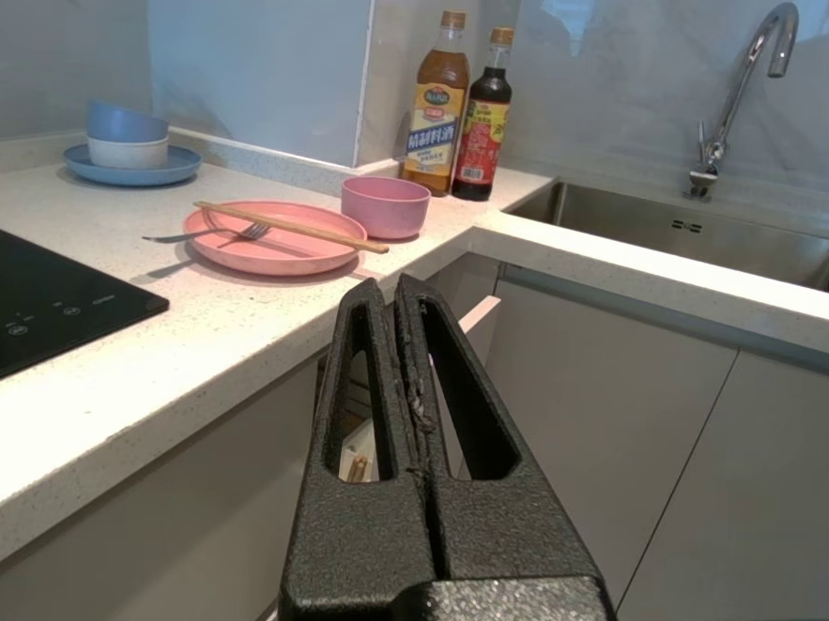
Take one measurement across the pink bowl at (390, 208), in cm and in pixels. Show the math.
Physical size ≈ 10.3 cm
Edge pixels: (342, 203), (425, 212)
Apparent size = √((425 − 342)² + (212 − 203)²) = 83 px
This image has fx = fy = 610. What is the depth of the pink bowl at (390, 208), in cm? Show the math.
Distance from the camera = focal length × physical size / apparent size = 610 × 10.3 / 83 = 75.7 cm
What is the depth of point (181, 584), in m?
0.563
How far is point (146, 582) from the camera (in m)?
0.513
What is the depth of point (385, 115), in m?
0.908
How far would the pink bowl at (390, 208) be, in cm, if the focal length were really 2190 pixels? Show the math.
Distance from the camera = focal length × physical size / apparent size = 2190 × 10.3 / 83 = 271.8 cm
